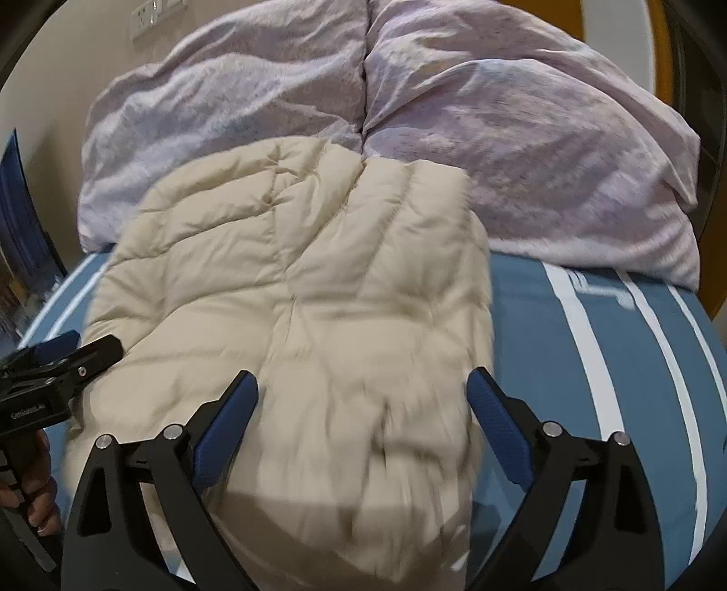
> Would you say the point at (500,136) lies more than 100 millimetres from where the camera is?
yes
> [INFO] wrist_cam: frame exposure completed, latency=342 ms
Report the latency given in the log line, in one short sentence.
The logged latency is 342 ms.
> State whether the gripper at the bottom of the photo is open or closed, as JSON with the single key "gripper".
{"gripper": "open"}
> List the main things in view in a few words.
Cream quilted item, pillows, striped sheet, gripper, hand
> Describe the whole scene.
A puffy cream quilted item, which looks like a folded jacket, is on a bed with a blue sheet striped in white. Two pale lilac pillows rest behind it, and the black gripper jaws with blue pads reach in from the bottom. At the left edge, part of a hand and another black device with a blue pad can be seen.
